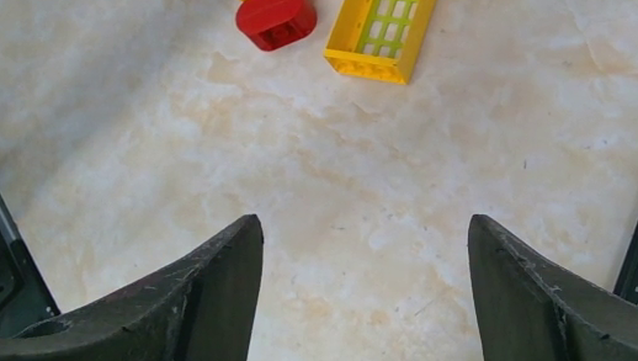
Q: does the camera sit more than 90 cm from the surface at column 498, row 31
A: no
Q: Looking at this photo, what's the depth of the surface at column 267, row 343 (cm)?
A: 40.7
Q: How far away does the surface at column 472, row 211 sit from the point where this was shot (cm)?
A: 37.3
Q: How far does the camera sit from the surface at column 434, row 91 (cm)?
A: 40.7
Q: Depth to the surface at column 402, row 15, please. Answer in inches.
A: 17.1
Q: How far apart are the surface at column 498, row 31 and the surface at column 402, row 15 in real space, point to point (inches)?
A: 3.2
